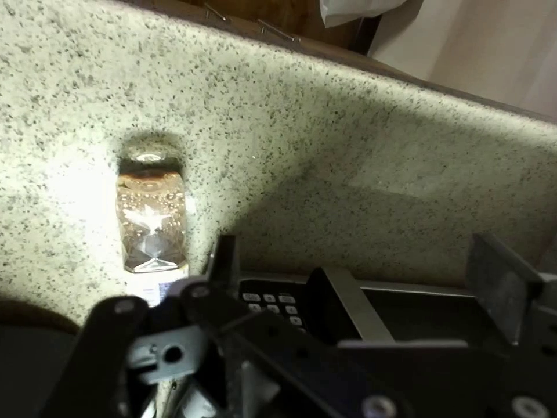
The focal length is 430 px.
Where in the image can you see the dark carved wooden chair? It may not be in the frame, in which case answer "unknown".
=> unknown
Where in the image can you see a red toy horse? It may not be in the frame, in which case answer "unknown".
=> unknown
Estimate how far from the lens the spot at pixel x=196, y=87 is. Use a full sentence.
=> The spot at pixel x=196, y=87 has a depth from the camera of 0.376 metres.
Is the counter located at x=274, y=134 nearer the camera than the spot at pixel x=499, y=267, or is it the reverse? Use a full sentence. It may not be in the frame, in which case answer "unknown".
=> Of the counter located at x=274, y=134 and the spot at pixel x=499, y=267, the shallower in depth is the spot at pixel x=499, y=267.
